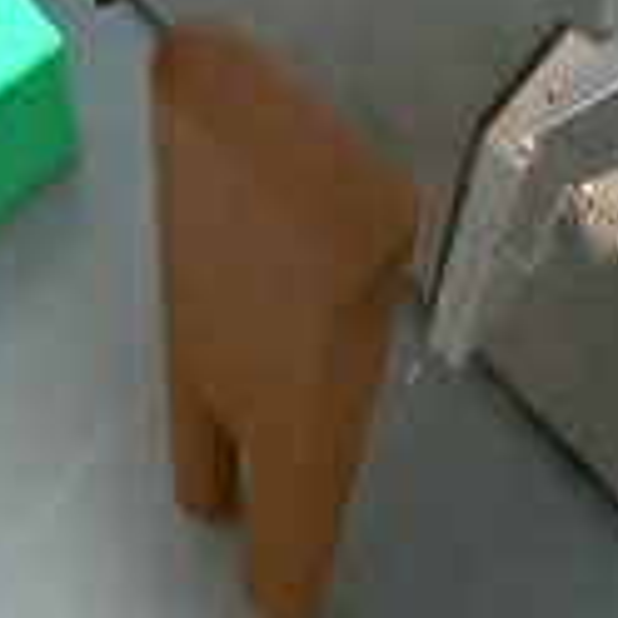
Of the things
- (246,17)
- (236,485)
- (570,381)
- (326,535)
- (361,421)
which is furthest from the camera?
(246,17)

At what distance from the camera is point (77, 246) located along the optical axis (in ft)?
1.06

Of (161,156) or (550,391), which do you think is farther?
(550,391)

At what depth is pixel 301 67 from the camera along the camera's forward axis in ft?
1.12

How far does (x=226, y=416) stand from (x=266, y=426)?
0.02 m

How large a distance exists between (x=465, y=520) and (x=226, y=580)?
0.09 m

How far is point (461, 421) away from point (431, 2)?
0.12m

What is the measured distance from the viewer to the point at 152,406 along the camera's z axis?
0.29 m

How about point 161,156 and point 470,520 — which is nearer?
point 161,156

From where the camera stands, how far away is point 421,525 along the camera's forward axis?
286 millimetres

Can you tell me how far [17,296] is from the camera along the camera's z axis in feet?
1.01

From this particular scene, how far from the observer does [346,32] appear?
33.0 cm

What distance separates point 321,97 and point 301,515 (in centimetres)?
17.4

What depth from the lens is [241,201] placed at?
0.15 meters

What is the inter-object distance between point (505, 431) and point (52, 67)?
0.21 m

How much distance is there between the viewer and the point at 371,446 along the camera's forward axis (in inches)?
11.71

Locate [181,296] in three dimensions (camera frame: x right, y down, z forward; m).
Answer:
(-0.032, -0.002, 0.193)

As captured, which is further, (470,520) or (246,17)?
(246,17)

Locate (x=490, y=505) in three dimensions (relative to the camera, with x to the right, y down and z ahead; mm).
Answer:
(66, 54, 293)

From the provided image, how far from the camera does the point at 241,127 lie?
0.15 m

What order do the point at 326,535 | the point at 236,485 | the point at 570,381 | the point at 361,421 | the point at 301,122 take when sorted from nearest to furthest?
the point at 301,122 < the point at 361,421 < the point at 326,535 < the point at 236,485 < the point at 570,381

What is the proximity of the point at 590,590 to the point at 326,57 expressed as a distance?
18.7 centimetres

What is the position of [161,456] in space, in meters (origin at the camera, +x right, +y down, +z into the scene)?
(-0.055, 0.041, 0.286)
